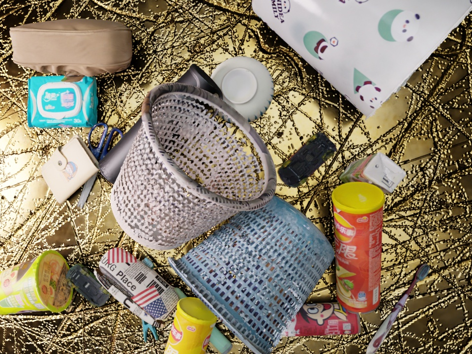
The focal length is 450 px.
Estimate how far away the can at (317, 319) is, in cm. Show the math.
Edges: (286, 329), (360, 326)
True size across the line of sight ≈ 12.6 cm
Apparent size = √((360 − 286)² + (329 − 326)²) = 74 px
Distance from the camera = focal length × true size / apparent size = 450 × 12.6 / 74 = 76.6 cm
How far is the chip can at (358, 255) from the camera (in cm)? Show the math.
Edges: (358, 182), (358, 312)
True size across the line of sight ≈ 20.3 cm
Apparent size = 312 − 182 = 130 px
Distance from the camera = focal length × true size / apparent size = 450 × 20.3 / 130 = 70.3 cm
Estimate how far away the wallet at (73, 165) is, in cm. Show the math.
Edges: (48, 186), (90, 151)
True size across the line of sight ≈ 10.3 cm
Apparent size = √((90 − 48)² + (186 − 151)²) = 55 px
Distance from the camera = focal length × true size / apparent size = 450 × 10.3 / 55 = 84.3 cm
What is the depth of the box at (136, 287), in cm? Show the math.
Edges: (101, 256), (173, 312)
True size across the line of sight ≈ 16.2 cm
Apparent size = √((173 − 101)² + (312 − 256)²) = 91 px
Distance from the camera = focal length × true size / apparent size = 450 × 16.2 / 91 = 80.1 cm
